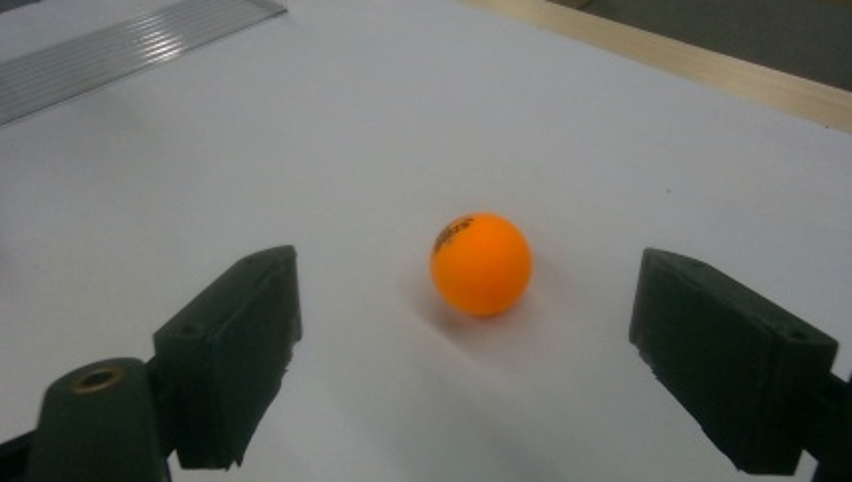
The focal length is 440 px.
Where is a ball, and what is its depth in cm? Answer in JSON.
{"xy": [481, 264], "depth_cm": 16.1}
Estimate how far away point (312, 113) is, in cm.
28.4
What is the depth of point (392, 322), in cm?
18.6
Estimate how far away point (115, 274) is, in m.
0.20
